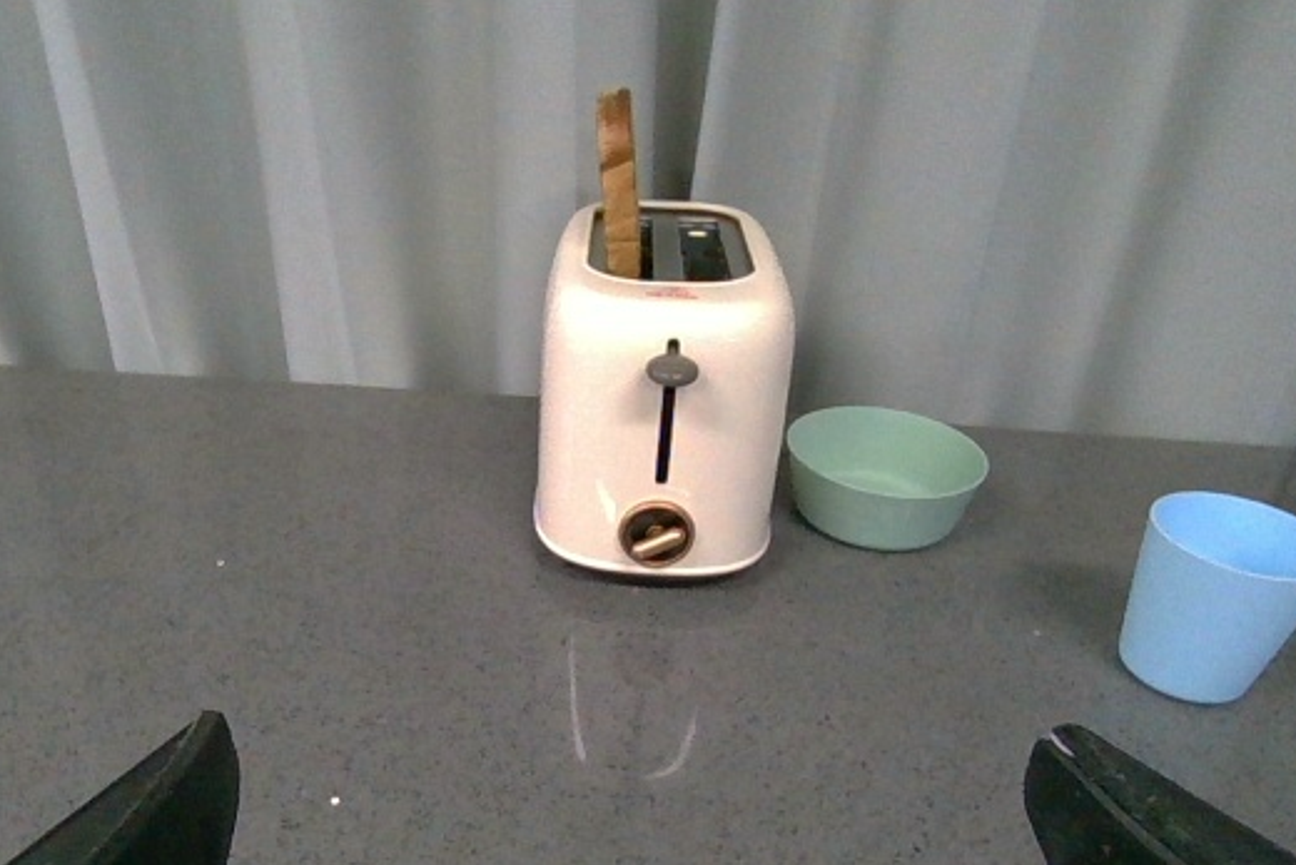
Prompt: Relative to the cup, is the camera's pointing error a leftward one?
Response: yes

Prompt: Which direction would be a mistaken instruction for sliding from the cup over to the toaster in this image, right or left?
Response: right

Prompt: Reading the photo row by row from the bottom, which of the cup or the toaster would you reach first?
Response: the cup

